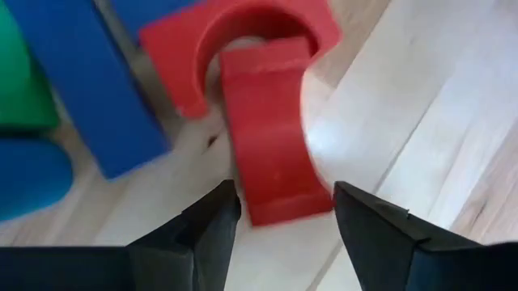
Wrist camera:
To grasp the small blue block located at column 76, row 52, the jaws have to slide left.
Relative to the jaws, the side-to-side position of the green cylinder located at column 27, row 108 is 90 millimetres left.
